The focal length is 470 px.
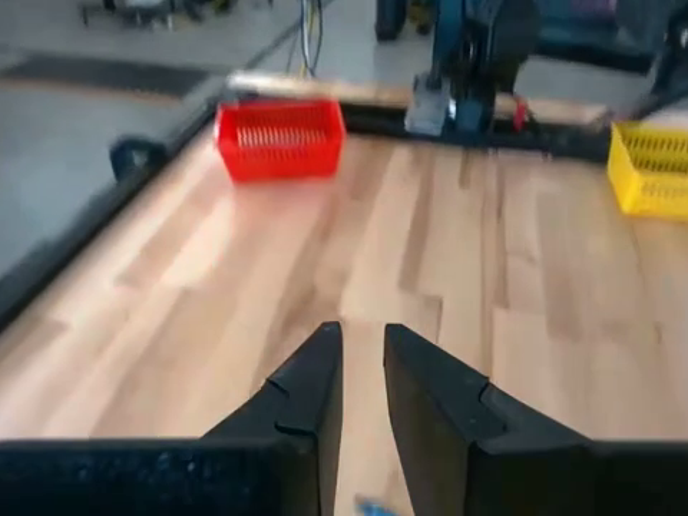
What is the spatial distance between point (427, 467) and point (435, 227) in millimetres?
437

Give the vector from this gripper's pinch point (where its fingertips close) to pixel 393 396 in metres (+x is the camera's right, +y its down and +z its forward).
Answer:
(0.005, 0.009, -0.013)

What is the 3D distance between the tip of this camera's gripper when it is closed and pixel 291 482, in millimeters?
74

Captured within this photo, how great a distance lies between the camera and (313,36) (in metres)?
1.16

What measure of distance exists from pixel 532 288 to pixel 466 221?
0.11 metres

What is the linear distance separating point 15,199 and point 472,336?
87.44 inches

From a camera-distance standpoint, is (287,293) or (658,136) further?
(658,136)

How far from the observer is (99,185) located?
6.688 ft

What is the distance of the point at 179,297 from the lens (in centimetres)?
42.0

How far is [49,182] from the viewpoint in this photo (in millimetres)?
2058

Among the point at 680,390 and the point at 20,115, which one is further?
the point at 20,115

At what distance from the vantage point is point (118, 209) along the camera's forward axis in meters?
0.51

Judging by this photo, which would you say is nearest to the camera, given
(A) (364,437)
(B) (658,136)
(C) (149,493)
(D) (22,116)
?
(C) (149,493)

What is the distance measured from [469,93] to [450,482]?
1.927ft

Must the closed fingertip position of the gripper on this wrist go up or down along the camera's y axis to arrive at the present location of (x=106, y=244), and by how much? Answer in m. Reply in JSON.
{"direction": "up", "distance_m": 0.034}

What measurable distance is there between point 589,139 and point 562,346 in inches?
12.57

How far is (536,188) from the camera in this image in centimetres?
55.4

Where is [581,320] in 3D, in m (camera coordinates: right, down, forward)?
(0.203, 0.054, 0.405)

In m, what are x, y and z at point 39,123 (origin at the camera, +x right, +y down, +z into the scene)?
(-1.676, -0.738, 2.464)

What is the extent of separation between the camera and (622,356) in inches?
14.92

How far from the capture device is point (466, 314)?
1.343 ft

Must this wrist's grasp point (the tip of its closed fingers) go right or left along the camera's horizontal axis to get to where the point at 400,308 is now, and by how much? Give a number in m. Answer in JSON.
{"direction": "right", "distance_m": 0.045}

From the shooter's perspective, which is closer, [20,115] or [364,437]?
[364,437]

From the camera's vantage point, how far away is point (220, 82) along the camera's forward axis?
2.86 metres

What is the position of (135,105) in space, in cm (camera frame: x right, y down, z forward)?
(-120.6, -88.3, 262.5)

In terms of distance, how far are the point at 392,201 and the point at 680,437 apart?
332mm

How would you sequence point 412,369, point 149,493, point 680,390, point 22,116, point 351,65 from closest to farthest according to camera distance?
1. point 149,493
2. point 412,369
3. point 680,390
4. point 22,116
5. point 351,65
